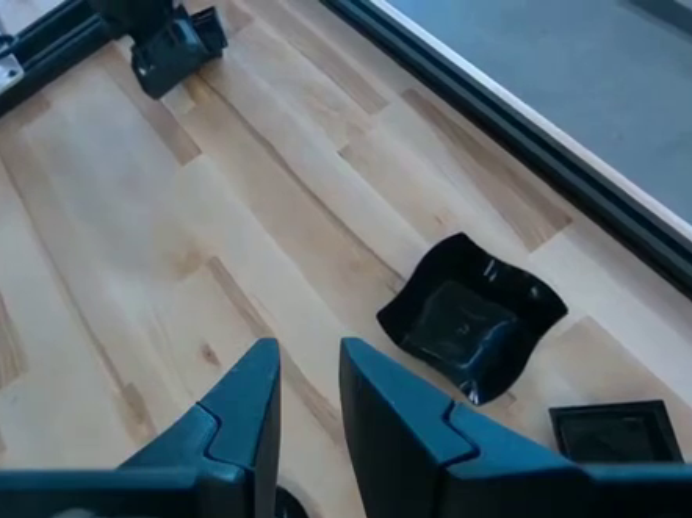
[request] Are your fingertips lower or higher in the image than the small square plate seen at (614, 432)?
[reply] In the image, the fingertips appear higher than the small square plate seen at (614, 432).
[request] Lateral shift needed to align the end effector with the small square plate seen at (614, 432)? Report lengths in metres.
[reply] About 0.191m right.
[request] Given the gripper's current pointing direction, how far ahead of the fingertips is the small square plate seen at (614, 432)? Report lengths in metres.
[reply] About 0.152m.
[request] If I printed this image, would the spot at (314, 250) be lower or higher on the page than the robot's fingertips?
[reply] The spot at (314, 250) is higher in the image.
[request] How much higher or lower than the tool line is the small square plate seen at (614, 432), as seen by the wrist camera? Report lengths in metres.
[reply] Move 0.134m down.
